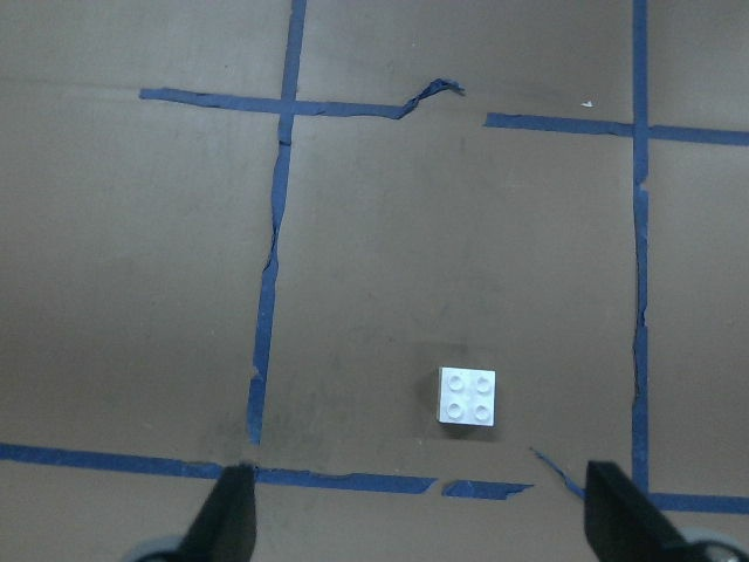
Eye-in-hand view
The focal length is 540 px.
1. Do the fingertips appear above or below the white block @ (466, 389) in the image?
Below.
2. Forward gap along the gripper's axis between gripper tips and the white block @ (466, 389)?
Around 157 millimeters.
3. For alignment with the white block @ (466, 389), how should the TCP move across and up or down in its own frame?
40 millimeters right; 23 millimeters down.
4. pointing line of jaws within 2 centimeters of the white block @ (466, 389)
No.
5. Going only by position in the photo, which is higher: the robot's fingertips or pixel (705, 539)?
The robot's fingertips.
